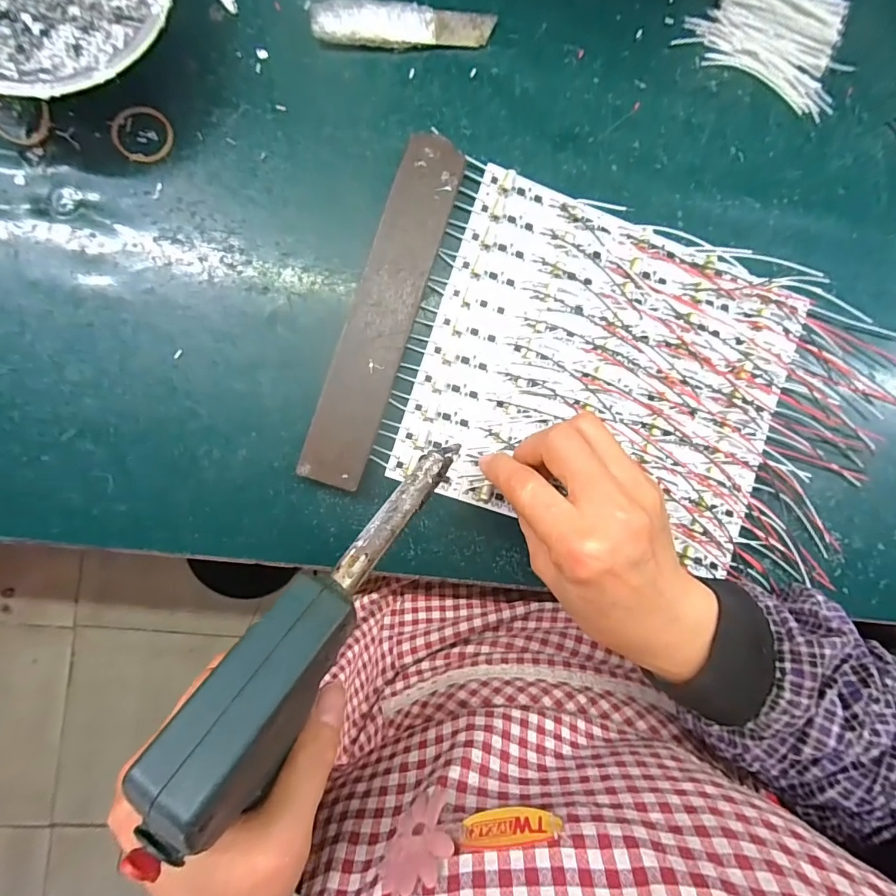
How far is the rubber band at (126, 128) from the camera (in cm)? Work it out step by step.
Edges: (110, 135), (174, 136)
Physical size ≈ 3.4 cm
Size in pixels = sqrt((174 - 110)^2 + (136 - 135)^2) = 64 px
Focal length ≈ 460 px
Depth = focal length * physical size / size in pixels = 460 * 3.4 / 64 = 24.4 cm
